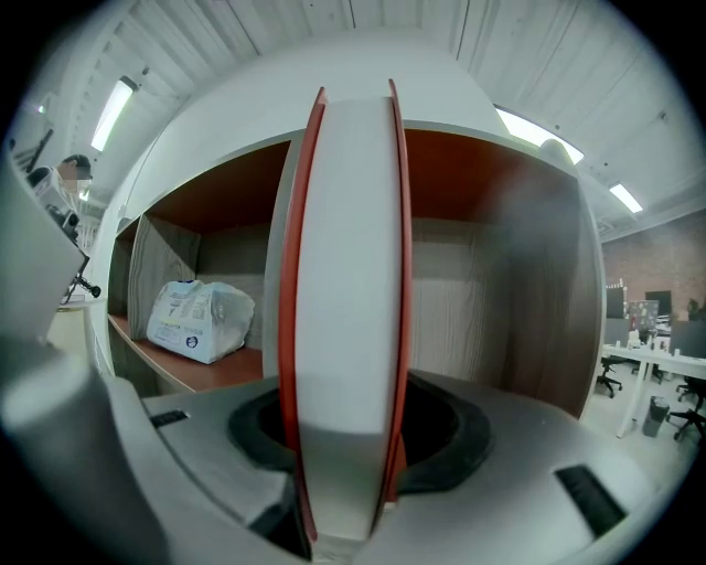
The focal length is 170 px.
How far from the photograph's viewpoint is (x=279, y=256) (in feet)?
0.29

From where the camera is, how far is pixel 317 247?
62 millimetres

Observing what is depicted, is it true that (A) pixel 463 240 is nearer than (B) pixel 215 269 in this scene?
Yes

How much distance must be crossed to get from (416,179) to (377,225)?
0.12 meters

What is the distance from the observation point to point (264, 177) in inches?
5.42

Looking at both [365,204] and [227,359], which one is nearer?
[365,204]

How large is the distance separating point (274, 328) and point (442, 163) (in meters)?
0.17

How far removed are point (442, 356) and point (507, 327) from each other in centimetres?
10.5

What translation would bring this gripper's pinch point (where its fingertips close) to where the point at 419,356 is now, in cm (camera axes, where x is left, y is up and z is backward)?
(-9.1, -4.2, -9.1)

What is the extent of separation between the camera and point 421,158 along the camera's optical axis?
118 mm

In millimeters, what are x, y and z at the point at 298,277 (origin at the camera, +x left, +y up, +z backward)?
(21, 2, -62)

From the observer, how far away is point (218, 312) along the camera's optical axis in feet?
0.57

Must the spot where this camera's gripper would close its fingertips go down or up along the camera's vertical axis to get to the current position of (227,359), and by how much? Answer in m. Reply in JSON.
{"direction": "down", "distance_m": 0.045}

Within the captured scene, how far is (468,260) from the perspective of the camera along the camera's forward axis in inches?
7.75

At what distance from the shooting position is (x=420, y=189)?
153mm

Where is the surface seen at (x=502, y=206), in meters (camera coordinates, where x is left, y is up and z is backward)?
(-0.177, 0.092, -0.150)

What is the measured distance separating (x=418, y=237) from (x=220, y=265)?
0.34 meters

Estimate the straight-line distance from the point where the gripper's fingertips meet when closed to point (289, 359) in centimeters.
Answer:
5.8

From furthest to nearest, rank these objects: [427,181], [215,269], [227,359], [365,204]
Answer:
[215,269], [227,359], [427,181], [365,204]

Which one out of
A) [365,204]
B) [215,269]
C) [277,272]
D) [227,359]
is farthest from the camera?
[215,269]

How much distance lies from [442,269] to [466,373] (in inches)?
5.73

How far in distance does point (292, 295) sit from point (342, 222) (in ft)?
0.11

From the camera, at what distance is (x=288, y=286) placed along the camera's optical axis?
0.06 m

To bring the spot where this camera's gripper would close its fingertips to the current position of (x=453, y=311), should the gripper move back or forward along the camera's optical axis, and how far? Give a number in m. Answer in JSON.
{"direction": "forward", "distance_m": 0.089}

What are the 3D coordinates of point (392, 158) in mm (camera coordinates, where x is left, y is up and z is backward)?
(-17, 57, -65)

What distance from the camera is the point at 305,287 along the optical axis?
61mm

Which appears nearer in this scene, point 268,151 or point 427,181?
point 268,151
